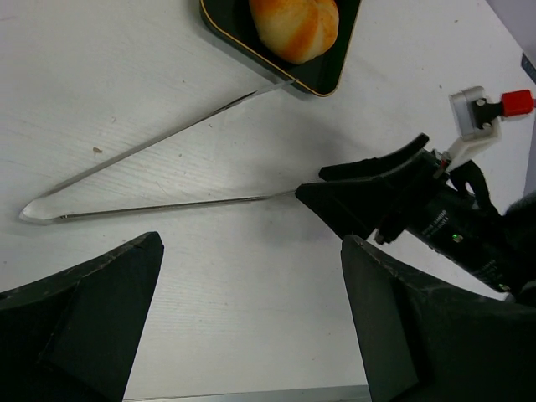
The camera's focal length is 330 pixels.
**Question:** Would the black tray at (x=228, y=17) remain out ahead of the end effector after it moves 200mm forward? Return a boolean.
**Answer:** True

**Question:** Is the gripper lined up with the black tray to within 20mm? Return a boolean.
**Answer:** False

**Question:** How far laterally do the gripper fingers have to travel to be aligned with the bun?
**Answer:** 39mm right

**Question:** What is the distance between the camera and the bun?
**Answer:** ~315mm

